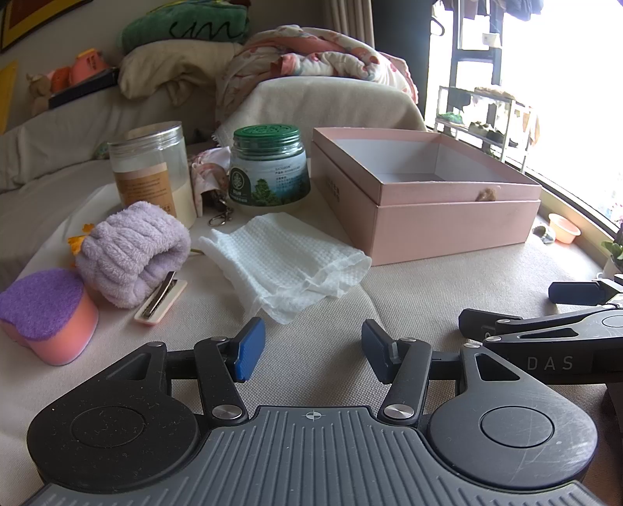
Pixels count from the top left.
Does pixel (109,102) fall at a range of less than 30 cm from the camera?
no

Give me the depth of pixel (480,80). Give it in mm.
2066 mm

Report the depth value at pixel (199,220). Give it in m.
0.280 m

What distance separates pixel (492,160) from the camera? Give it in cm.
28.9 cm

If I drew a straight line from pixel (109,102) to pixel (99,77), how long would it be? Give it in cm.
12.4 cm

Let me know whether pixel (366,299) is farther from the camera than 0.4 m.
no

